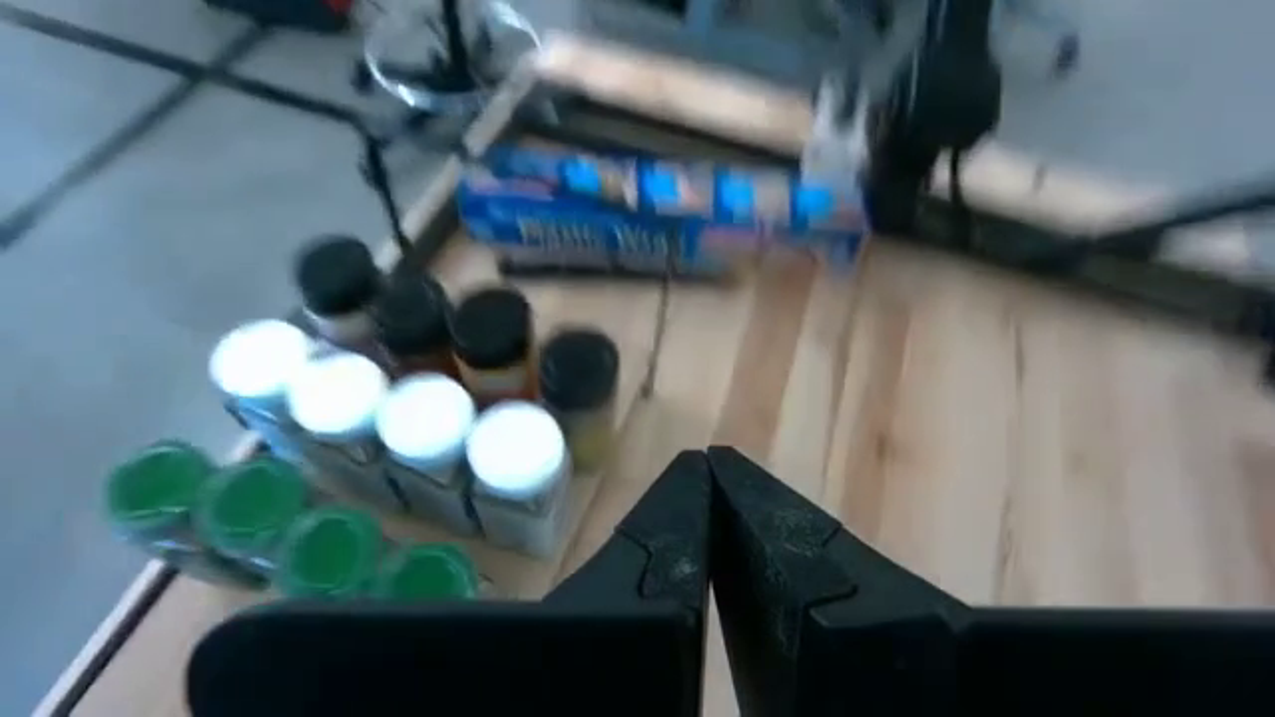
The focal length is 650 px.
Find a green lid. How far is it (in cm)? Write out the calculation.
Position in the image: (329, 554)
Edge pixels: (279, 552), (379, 552)
Size in the image = 379 - 279 = 100 px
True size ≈ 4.0 cm
Distance from the camera = focal length · true size / size in the image = 650 · 4.0 / 100 = 26.0 cm
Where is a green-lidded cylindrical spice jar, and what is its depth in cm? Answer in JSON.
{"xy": [254, 496], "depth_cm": 27.8}
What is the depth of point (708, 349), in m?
0.520
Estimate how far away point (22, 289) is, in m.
1.430
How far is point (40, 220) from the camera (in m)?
1.533
